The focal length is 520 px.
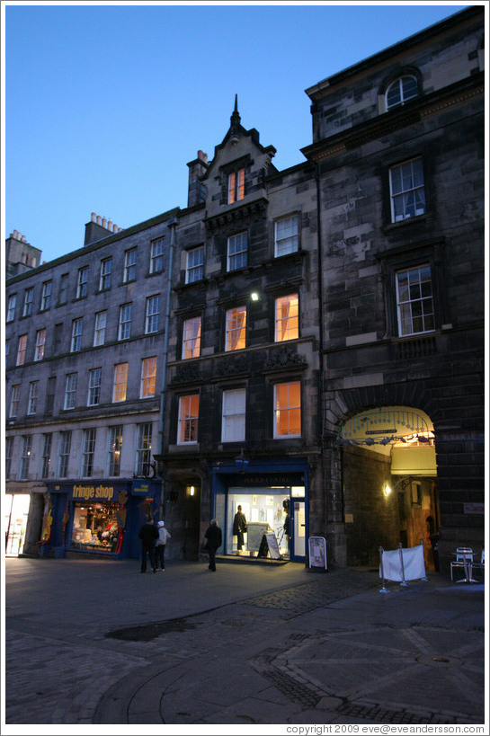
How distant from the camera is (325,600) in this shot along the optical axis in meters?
12.6

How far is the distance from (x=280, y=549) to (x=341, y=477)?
148 inches

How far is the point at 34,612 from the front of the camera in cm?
1173

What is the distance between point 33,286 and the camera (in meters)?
35.0

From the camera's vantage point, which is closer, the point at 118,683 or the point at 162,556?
the point at 118,683

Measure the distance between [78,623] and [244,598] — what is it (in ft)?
14.0

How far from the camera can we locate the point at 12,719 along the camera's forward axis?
5.54 m

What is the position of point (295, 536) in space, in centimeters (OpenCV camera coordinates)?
(190, 638, 1959)

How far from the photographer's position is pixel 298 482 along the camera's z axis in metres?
19.8

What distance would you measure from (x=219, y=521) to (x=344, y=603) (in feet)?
32.8

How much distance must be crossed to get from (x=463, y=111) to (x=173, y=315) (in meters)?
14.9

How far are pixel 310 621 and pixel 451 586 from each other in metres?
5.53

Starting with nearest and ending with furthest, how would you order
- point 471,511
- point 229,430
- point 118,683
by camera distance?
point 118,683, point 471,511, point 229,430

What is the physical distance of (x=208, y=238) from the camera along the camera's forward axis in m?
25.2

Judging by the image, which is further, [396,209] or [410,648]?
[396,209]

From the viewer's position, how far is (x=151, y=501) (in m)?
24.2

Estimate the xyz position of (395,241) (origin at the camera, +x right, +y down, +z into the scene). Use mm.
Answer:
(5419, -4575, 18734)

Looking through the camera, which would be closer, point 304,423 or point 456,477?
point 456,477

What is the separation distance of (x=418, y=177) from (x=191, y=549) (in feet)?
60.9

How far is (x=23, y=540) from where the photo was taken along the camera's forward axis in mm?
29703

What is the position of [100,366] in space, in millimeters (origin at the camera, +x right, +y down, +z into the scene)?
(-8022, -100, 28766)

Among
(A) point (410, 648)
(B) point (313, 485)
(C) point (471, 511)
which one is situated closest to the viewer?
(A) point (410, 648)

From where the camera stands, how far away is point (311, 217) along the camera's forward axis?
2141cm
